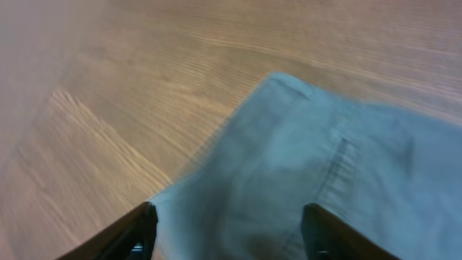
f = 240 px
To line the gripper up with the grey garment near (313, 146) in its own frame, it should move 9 centimeters to the right and 4 centimeters down.
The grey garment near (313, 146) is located 17 centimeters from the end effector's fingertips.
